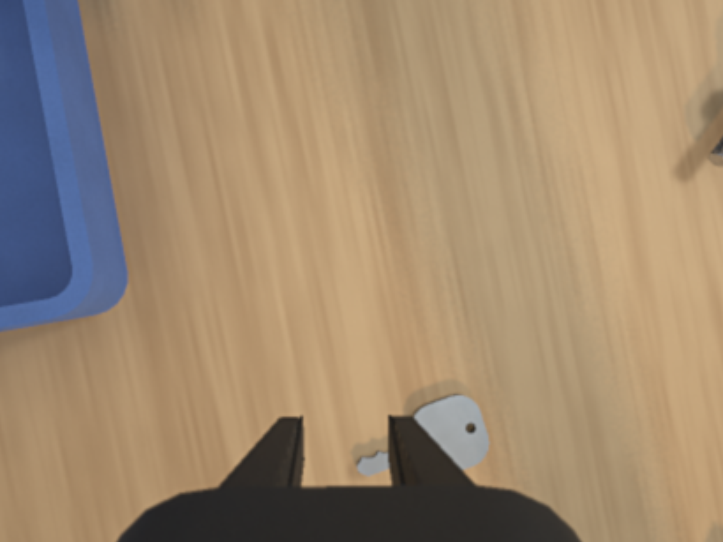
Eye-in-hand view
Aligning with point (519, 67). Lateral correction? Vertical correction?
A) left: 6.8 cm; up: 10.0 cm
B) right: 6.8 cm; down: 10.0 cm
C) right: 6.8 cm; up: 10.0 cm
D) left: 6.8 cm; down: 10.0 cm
C
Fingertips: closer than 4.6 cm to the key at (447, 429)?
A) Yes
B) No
B
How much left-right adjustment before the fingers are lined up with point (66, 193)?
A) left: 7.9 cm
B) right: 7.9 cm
A
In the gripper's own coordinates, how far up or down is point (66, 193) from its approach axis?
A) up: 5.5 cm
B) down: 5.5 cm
A
